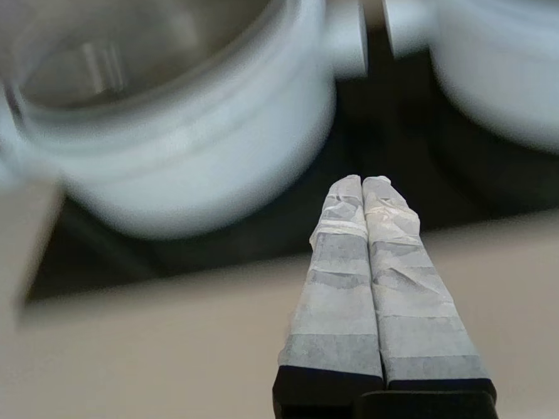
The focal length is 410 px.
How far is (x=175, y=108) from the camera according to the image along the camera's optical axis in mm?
303

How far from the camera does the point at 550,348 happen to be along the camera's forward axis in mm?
232

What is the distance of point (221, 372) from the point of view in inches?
11.84

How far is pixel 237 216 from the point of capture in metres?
0.374

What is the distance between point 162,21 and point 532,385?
19.17 inches

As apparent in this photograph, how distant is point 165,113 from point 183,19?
8.81 inches

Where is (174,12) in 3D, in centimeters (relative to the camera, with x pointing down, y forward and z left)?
(-21.8, 47.0, 11.5)

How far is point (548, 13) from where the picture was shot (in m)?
0.252

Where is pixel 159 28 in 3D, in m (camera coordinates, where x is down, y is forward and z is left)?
(-0.200, 0.471, 0.131)

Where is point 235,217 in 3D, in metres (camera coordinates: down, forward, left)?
(0.008, 0.374, 0.038)

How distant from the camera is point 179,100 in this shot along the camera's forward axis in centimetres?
30.3

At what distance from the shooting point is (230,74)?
303 millimetres

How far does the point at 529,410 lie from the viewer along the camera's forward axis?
0.219m

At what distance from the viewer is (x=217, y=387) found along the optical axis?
11.64 inches
